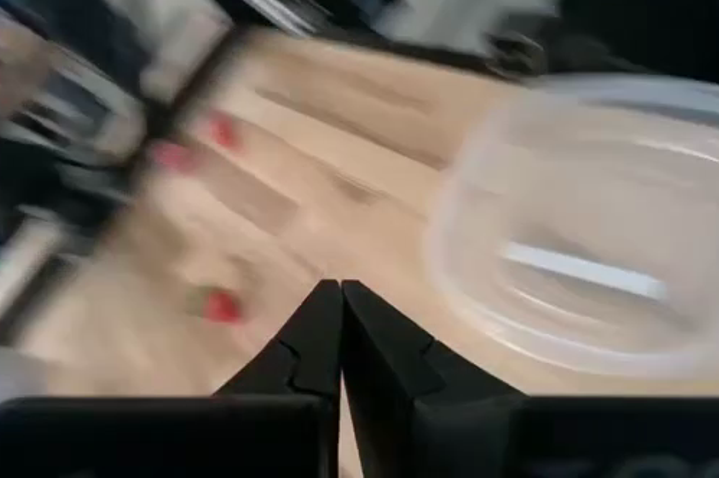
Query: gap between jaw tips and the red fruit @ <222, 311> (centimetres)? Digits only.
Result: 32.8
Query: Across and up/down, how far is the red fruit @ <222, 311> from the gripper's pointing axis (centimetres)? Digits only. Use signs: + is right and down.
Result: [-8.5, 16.3]
